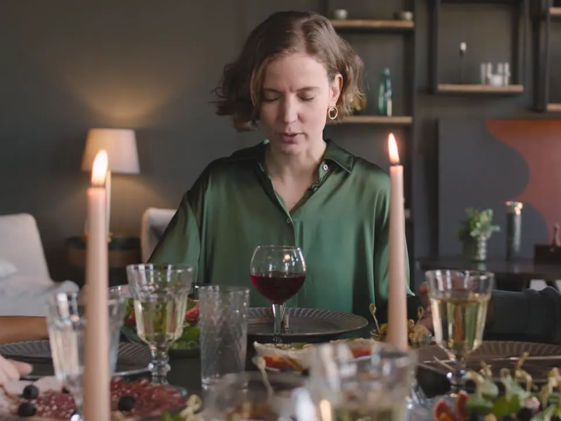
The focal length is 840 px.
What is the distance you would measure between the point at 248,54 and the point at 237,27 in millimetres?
3939

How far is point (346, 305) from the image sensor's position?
7.21ft

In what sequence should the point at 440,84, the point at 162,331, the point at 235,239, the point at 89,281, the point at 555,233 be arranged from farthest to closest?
the point at 440,84 → the point at 555,233 → the point at 235,239 → the point at 162,331 → the point at 89,281

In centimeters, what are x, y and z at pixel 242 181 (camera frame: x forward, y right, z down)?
(229, -10, -8)

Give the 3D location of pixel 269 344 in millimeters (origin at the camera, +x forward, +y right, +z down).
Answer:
(1349, -17, 215)

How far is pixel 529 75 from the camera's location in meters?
6.11

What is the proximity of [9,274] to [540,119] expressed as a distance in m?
3.83

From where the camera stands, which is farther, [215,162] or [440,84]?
[440,84]

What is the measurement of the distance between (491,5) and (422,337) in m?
5.09

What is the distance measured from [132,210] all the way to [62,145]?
0.69 meters

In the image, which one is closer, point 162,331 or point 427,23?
point 162,331

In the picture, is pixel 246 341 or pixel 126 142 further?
pixel 126 142

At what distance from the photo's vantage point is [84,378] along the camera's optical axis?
744 mm

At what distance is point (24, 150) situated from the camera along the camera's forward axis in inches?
239

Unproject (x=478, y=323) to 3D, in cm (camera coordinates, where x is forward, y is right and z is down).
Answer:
(112, 26, 15)

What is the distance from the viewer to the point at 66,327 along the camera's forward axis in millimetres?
987

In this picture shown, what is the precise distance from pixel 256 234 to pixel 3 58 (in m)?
4.41

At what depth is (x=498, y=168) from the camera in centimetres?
608

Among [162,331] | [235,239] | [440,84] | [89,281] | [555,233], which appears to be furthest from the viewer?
[440,84]

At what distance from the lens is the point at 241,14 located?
6.04 m

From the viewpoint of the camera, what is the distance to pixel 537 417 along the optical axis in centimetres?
93

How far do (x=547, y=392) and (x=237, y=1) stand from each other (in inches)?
212

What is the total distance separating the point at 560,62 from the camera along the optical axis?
6087 mm
